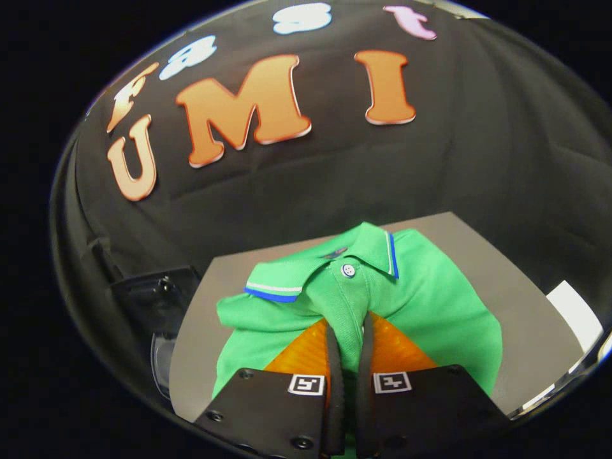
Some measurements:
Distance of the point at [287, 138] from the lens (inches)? approximately 21.1in
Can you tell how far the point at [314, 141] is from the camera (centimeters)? approximately 54.4cm
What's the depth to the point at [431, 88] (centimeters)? approximately 40.5cm
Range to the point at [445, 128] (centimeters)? approximately 47.6cm
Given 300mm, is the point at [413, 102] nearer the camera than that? no
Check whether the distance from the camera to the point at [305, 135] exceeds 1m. no
